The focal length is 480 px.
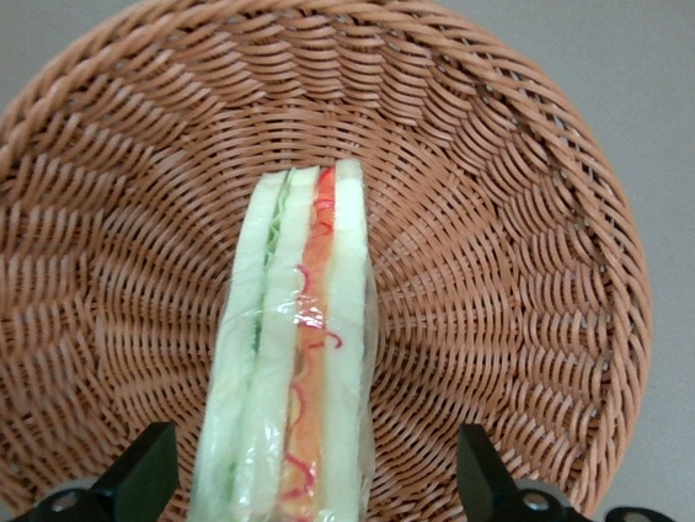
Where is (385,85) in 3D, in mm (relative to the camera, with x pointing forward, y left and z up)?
(211, -17, 77)

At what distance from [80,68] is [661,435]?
33.0 cm

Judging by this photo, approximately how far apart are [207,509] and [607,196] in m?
0.18

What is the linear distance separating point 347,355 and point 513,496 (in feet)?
0.22

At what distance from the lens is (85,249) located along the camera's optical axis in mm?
235

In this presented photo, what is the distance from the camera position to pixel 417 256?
23.1 centimetres

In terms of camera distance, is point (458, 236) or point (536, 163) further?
point (458, 236)

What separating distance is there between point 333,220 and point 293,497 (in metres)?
0.10

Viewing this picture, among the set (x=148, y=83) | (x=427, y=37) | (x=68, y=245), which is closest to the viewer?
(x=427, y=37)

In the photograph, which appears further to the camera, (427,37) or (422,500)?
(422,500)

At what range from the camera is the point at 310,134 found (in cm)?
22.8

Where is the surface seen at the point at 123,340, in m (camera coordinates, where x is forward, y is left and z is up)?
(0.244, 0.114, -0.041)

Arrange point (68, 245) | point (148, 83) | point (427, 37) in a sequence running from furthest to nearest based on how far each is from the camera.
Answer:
point (68, 245) → point (148, 83) → point (427, 37)

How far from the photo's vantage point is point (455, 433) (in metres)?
0.24

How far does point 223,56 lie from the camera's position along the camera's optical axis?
0.20 metres

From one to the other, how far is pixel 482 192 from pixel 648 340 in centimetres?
9.5

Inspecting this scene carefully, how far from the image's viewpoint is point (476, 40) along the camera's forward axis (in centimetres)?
17.9

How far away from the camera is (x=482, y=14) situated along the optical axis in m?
0.23

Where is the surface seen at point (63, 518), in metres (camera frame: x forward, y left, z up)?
(0.098, 0.059, -0.054)

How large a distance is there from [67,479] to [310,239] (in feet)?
0.56

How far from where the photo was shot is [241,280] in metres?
0.18

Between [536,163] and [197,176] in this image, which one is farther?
[197,176]

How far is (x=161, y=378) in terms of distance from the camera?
0.24 m
